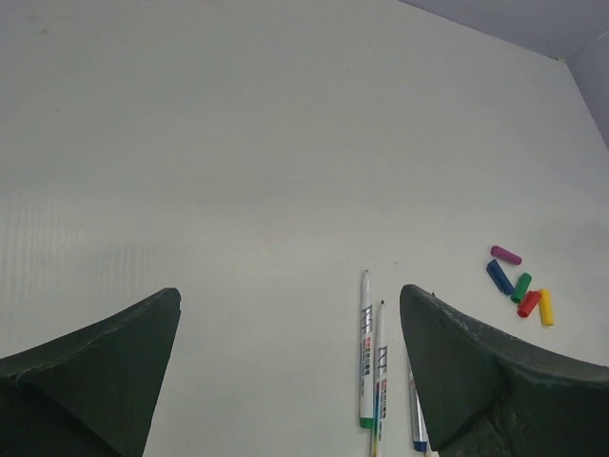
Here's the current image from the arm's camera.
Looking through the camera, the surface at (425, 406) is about 11.4 cm away.
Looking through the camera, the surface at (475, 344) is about 9.1 cm away.
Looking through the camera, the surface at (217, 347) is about 26.3 cm away.
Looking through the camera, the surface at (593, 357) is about 44.1 cm away.
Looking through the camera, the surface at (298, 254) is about 32.0 cm away.
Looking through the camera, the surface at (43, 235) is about 24.2 cm away.
